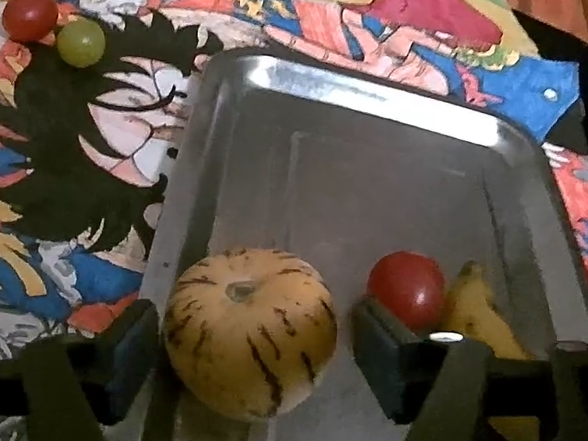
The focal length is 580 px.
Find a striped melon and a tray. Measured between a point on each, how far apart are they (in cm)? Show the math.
Striped melon: at (250, 333), depth ~ 15.5 cm
Tray: at (523, 140), depth ~ 32.6 cm
Difference across the image ~ 17.8 cm
Depth difference = 32.6 - 15.5 = 17.1 cm
Straight-line distance = sqrt(difference across the image**2 + depth difference**2) = sqrt(17.8**2 + 17.1**2) = 24.7 cm
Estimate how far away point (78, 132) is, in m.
0.260
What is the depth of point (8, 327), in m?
0.180
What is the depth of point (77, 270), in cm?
20.7
